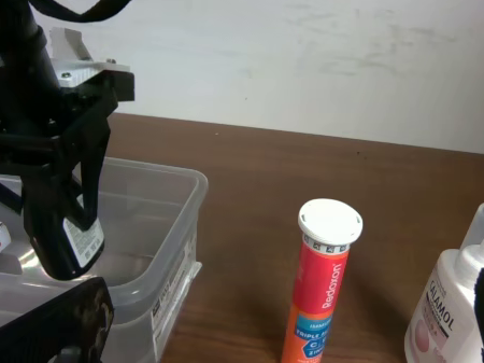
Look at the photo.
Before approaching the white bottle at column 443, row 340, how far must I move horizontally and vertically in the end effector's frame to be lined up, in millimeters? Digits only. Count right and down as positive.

+103, +119

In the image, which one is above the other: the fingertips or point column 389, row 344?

the fingertips

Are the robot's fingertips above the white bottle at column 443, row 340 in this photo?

yes

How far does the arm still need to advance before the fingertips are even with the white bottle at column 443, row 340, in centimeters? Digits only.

8.2

